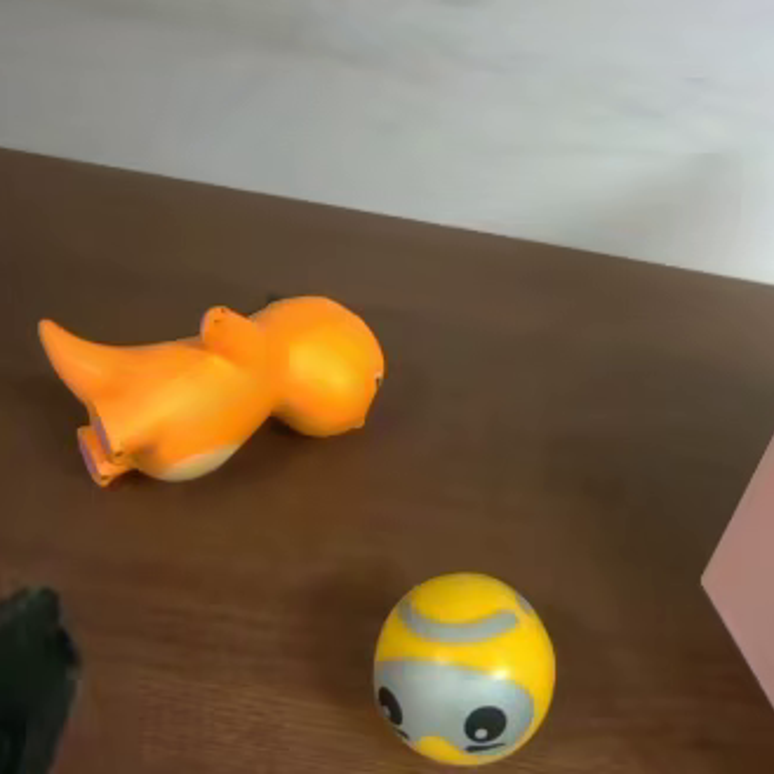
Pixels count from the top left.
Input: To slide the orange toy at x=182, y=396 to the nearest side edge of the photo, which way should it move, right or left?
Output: left
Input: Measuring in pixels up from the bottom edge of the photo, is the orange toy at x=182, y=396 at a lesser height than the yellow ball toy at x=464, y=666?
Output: no
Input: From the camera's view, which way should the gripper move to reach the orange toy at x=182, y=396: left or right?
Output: left
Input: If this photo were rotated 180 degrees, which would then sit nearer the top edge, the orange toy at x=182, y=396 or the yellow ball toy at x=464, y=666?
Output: the yellow ball toy
